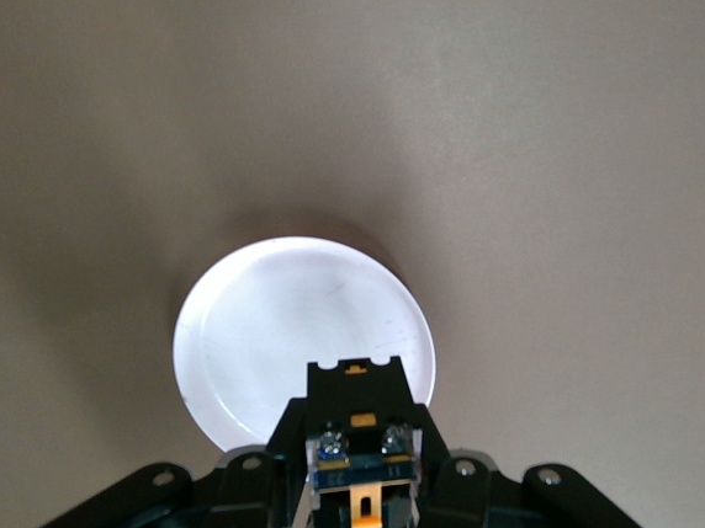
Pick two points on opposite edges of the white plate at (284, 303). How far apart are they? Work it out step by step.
Real size ≈ 18.0 cm
Opposite edges: (174, 363), (417, 304)
Apparent size = √((417 − 174)² + (363 − 304)²) = 250 px
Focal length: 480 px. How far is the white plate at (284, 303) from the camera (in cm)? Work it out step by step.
Distance from the camera = focal length × real size ÷ apparent size = 480 × 18.0 ÷ 250 = 34.6 cm
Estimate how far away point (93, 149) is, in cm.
32.8
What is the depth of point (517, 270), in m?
0.336
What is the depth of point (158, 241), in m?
0.340
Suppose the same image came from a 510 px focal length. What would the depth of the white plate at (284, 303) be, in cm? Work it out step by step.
Distance from the camera = focal length × real size ÷ apparent size = 510 × 18.0 ÷ 250 = 36.7 cm
